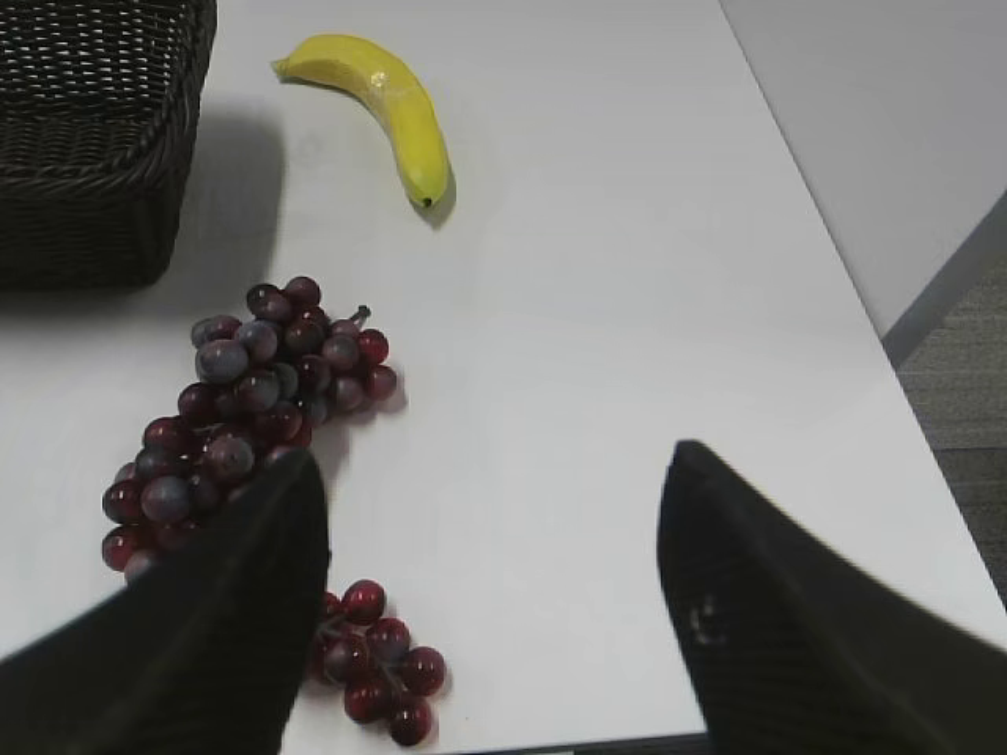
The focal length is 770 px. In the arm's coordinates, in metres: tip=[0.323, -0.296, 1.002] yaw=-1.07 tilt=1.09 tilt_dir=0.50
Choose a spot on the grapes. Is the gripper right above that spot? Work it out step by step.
Grapes: at (260, 403)
Where the gripper would land: below the picture
Gap right in the picture ≈ -0.095 m
Gap up in the picture ≈ 0.124 m
Picture right, in the arm's axes = (cos(yaw), sin(yaw)) = (cos(-1.07), sin(-1.07)) = (0.480, -0.877)
Picture up, in the arm's axes = (-sin(yaw), cos(yaw)) = (0.877, 0.480)
Move = gap right × picture right + gap up × picture up = -0.095 × (0.480, -0.877) + 0.124 × (0.877, 0.480) = (0.063, 0.143) m
Target = tip + move = (0.323, -0.296) + (0.063, 0.143) = (0.386, -0.153) m
Length of the move = √(0.063² + 0.143²) = 0.156 m
Lined up (within 0.02 m)? 0.156 ≥ 0.02, so no
